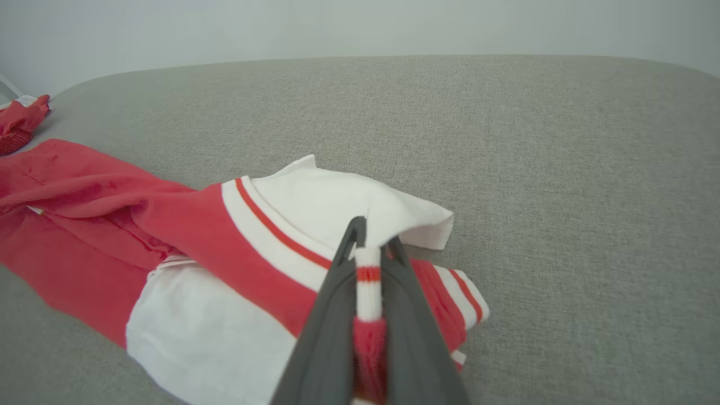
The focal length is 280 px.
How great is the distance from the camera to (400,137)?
0.23 meters

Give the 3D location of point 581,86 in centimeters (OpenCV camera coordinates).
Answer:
(20.3, -10.5, 24.9)

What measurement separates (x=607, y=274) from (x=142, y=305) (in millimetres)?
234

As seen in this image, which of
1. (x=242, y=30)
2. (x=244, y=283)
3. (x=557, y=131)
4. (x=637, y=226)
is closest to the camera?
(x=244, y=283)

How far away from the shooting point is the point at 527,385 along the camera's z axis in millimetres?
124

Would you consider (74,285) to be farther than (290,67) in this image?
No

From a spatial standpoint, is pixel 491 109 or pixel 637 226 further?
pixel 491 109

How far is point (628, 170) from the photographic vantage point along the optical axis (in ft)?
0.60

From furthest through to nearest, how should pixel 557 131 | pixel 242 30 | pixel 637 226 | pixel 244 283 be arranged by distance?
pixel 242 30 → pixel 557 131 → pixel 637 226 → pixel 244 283

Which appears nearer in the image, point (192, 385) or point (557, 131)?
point (192, 385)

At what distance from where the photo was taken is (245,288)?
0.12 metres

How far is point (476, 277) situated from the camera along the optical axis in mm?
153

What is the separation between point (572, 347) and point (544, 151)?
133 millimetres

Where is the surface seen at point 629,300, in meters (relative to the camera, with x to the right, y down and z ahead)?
(0.136, 0.051, 0.136)

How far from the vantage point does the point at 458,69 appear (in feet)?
0.97

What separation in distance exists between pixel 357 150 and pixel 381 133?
28mm

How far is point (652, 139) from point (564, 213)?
0.11 m

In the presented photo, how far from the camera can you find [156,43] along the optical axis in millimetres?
592

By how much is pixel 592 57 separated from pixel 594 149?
15.4 cm

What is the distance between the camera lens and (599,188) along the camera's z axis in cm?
17.7

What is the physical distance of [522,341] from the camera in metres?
0.13

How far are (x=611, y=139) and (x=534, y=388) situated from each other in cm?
18.8

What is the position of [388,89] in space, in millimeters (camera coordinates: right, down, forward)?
(28, -111, 279)
